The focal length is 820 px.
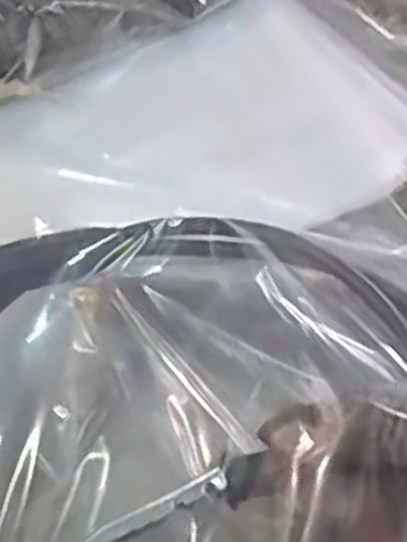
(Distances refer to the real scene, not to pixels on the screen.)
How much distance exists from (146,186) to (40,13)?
11.3 centimetres

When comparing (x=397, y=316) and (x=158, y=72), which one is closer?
(x=397, y=316)

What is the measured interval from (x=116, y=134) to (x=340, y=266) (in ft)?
0.520

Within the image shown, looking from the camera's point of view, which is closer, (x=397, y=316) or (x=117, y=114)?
(x=397, y=316)

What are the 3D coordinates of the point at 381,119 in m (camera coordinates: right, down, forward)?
(0.103, -0.088, 0.476)

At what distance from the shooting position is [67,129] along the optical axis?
1.553ft

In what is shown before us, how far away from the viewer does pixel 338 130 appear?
1.532ft

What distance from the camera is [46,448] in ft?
1.145

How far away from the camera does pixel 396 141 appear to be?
467 mm

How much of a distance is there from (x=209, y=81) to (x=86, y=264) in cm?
17.4

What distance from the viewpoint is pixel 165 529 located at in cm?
33.3

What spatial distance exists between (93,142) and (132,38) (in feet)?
0.257

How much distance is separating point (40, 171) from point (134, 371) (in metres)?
0.143

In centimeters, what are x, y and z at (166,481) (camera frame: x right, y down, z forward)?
(-1.5, 8.4, 33.8)

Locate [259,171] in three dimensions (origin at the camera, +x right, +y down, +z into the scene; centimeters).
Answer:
(3.1, -5.6, 45.5)

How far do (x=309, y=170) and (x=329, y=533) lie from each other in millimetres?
209

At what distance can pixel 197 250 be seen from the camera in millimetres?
397

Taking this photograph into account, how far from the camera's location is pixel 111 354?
1.207 feet

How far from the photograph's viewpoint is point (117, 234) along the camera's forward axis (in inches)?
15.36

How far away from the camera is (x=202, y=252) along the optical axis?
39.5 centimetres
